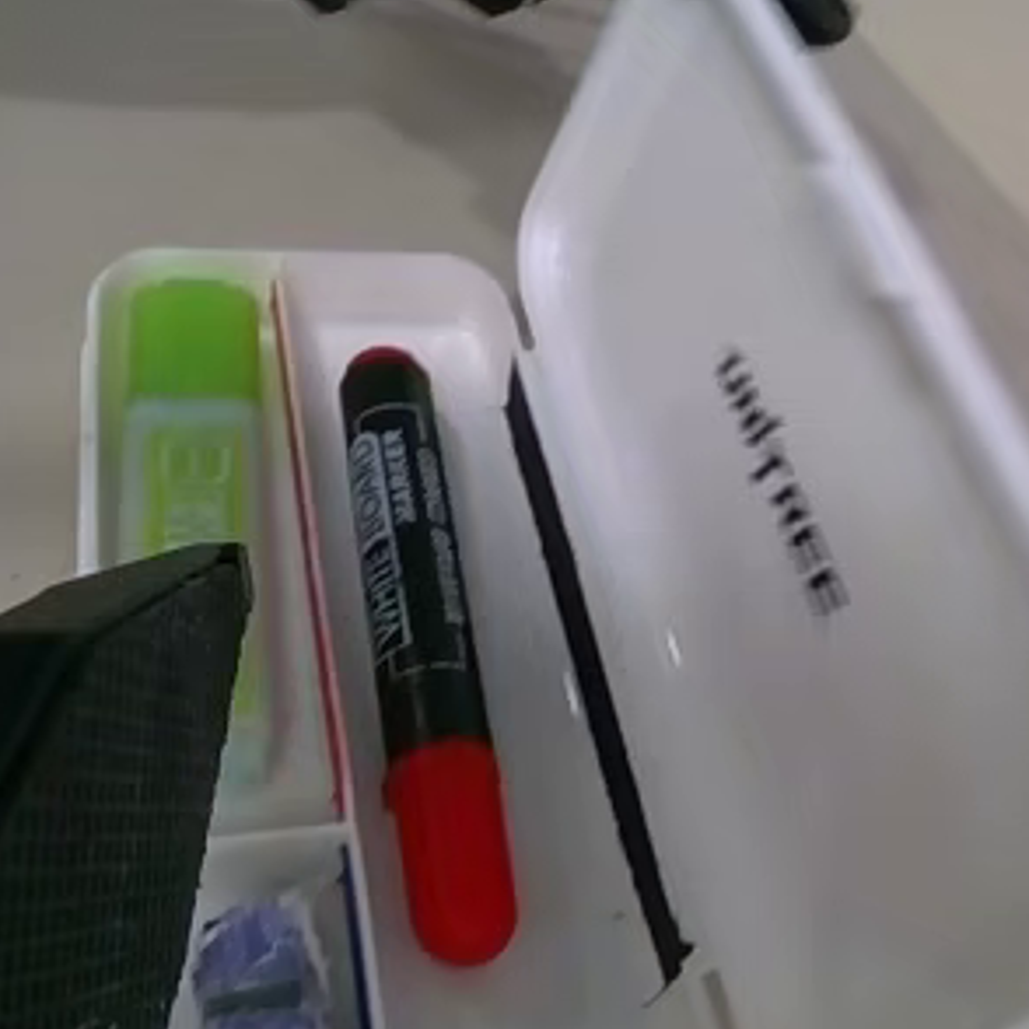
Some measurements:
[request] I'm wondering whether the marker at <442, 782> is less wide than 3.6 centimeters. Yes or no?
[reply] yes
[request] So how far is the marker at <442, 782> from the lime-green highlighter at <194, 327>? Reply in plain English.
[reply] Measured point to point, the marker at <442, 782> and the lime-green highlighter at <194, 327> are 11.3 centimeters apart.
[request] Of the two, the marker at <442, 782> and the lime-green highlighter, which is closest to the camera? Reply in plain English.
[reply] Comparing how far the marker at <442, 782> and the lime-green highlighter are from the camera, the nearer is the marker.
